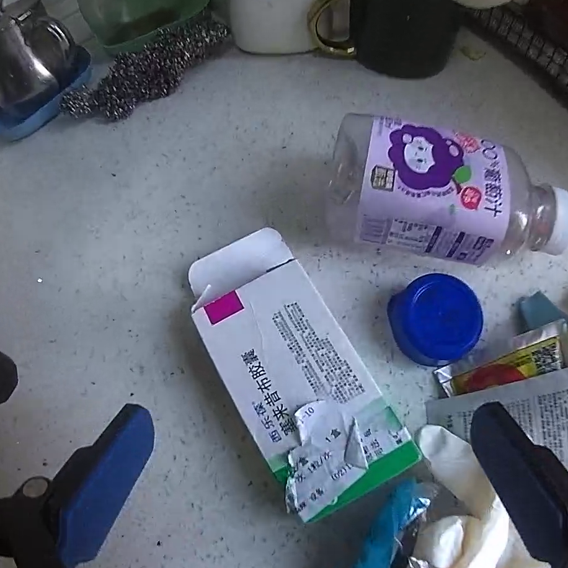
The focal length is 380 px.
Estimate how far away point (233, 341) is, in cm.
16.2
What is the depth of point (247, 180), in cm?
22.4
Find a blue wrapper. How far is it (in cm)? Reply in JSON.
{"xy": [372, 562], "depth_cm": 12.3}
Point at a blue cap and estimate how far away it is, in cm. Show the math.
Position in the image: (436, 319)
Endpoints: (418, 277), (454, 362)
Span in pixels = sqrt((454 - 418)**2 + (362 - 277)**2) = 92 px
Real span ~ 4.4 cm
Distance = focal length * real span / span in pixels = 380 * 4.4 / 92 = 18.2 cm
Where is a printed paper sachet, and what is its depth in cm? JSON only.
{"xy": [565, 419], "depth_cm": 13.3}
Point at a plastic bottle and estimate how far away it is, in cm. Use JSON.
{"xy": [441, 189], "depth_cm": 15.8}
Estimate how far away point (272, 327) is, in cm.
16.4
